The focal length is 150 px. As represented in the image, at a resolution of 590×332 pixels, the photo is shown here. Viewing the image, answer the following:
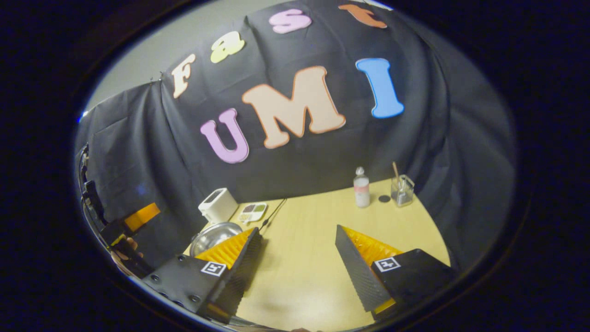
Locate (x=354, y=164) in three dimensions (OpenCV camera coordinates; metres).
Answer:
(0.272, -0.025, 0.642)

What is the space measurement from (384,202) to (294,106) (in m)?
0.59

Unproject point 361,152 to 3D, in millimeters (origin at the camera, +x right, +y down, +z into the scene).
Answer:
(292, -84, 604)

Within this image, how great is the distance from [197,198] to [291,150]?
2.544 feet

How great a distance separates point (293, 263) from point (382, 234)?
12.72 inches

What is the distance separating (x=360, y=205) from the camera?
56.3 centimetres

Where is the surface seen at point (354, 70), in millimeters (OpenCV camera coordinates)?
(230, -439, 416)

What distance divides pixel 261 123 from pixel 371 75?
521 millimetres

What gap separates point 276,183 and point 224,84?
0.62 metres

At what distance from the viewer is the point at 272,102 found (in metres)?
0.54

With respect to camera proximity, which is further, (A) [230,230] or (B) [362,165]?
(B) [362,165]

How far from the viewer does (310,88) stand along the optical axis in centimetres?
49.2

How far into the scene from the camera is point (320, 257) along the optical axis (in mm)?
405

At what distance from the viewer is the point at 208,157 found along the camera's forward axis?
28.80 inches

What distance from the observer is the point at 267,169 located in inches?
28.24

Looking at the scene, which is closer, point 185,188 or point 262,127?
point 262,127

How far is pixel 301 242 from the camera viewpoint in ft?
1.63

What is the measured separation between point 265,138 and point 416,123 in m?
0.69

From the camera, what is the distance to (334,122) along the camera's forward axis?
55.4cm

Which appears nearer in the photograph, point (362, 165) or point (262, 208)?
point (362, 165)

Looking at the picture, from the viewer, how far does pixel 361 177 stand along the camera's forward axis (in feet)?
1.70
